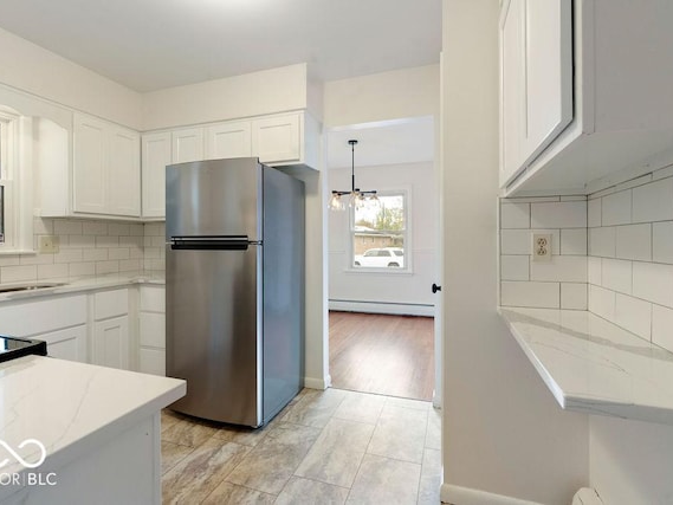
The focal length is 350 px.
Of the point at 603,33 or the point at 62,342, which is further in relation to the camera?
the point at 62,342

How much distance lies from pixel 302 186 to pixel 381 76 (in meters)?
0.99

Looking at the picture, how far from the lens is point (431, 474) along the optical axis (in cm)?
176

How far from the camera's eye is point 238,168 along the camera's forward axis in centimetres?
208

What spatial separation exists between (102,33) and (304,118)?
4.22ft

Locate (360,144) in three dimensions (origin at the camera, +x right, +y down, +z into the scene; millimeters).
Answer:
(293, -1360, 4444)

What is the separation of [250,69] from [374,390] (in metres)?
2.57

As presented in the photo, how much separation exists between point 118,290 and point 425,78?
2.65 meters

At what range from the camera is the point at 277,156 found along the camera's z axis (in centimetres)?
247

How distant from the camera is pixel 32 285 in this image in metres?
2.28

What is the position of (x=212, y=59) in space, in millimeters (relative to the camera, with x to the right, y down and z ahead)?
(-844, -1306, 2353)

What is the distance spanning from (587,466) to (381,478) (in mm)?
871

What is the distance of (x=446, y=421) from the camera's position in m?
1.55

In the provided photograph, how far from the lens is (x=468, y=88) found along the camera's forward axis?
149 centimetres

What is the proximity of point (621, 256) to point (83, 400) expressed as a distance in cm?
146

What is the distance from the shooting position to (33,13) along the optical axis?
1.85 metres

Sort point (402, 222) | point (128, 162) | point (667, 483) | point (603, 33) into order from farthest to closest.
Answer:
point (402, 222), point (128, 162), point (667, 483), point (603, 33)

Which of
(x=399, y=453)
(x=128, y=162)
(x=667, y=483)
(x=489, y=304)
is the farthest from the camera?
(x=128, y=162)

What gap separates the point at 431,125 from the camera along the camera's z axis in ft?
12.4

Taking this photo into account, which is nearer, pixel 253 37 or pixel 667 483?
pixel 667 483

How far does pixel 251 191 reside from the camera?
206cm

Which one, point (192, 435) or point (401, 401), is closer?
point (192, 435)

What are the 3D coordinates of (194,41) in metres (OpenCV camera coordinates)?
(-0.88, -1.30, 2.14)
